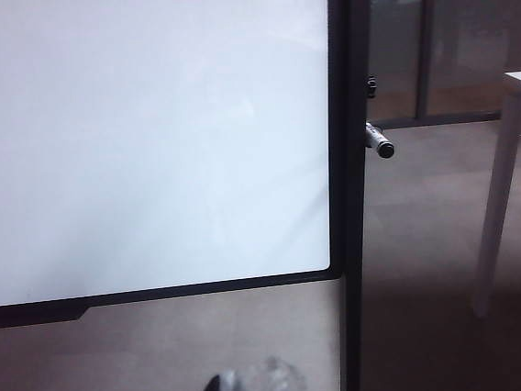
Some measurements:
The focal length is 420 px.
Which half of the picture (right or left) would you mask so that the marker pen at pixel (380, 141) disappears?
right
Say the black post at pixel (348, 184) is blown rightward. Does it drift toward the edge or the middle of the image?
the edge
To close the horizontal gap between the marker pen at pixel (380, 141) and the gripper by moving only the marker pen at pixel (380, 141), should it be shifted left or right?
left
If the gripper and the black post at pixel (348, 184) were listed in the camera's left-to-right order, would the black post at pixel (348, 184) come last?
yes
